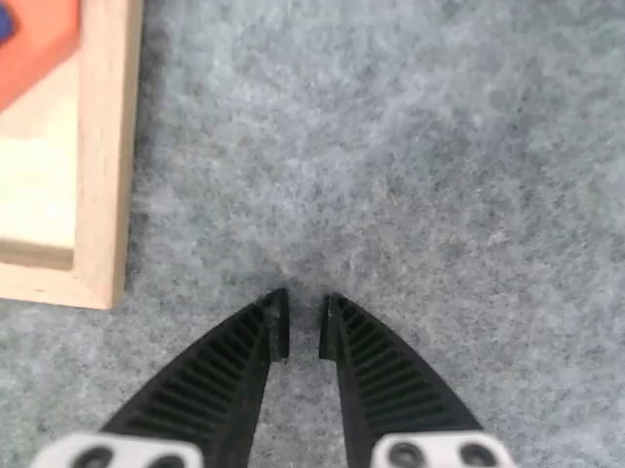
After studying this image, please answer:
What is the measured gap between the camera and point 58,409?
12.4 cm

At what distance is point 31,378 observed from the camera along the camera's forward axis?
121 mm

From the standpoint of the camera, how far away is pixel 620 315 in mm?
126

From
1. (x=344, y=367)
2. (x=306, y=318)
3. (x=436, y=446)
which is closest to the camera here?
(x=436, y=446)

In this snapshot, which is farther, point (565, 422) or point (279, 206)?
point (565, 422)

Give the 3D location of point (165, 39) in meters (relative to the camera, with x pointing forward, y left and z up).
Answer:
(0.101, 0.032, 0.043)

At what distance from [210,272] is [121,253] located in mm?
22

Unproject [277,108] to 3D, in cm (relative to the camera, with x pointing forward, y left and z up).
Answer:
(10.5, 0.7, 2.8)

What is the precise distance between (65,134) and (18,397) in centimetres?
7.5

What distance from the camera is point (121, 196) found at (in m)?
0.103

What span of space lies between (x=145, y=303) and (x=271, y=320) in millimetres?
39

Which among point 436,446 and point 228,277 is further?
point 228,277

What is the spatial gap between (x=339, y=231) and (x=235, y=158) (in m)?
0.032

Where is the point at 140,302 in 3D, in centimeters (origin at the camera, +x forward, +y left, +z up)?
(11.7, 4.4, -2.0)

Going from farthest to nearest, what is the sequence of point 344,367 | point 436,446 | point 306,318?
point 306,318
point 344,367
point 436,446

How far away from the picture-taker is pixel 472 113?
0.107m

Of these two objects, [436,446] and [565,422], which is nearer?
[436,446]

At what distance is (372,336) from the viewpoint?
104 mm

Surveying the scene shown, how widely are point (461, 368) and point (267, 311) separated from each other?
2.50 inches

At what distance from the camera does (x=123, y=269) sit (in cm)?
11.2

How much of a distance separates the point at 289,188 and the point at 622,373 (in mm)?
114

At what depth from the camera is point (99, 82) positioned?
9.3 centimetres

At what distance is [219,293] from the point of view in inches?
4.62
